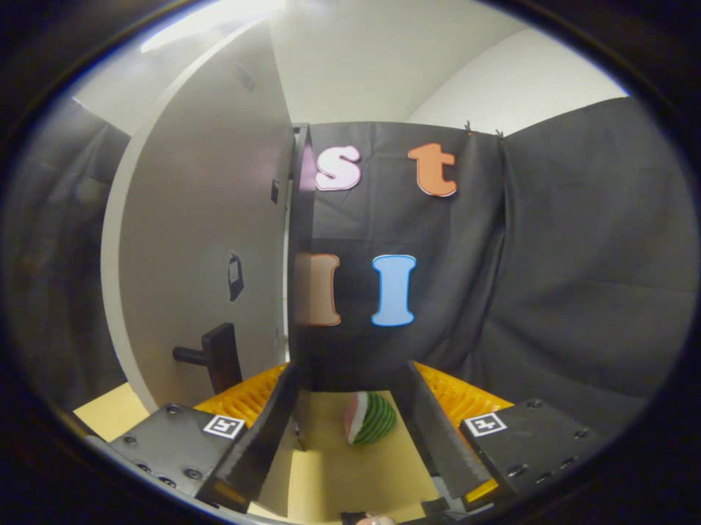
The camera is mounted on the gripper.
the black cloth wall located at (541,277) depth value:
528 millimetres
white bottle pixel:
Not in view
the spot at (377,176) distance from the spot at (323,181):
182 millimetres
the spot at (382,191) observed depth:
758 millimetres
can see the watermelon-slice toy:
Yes
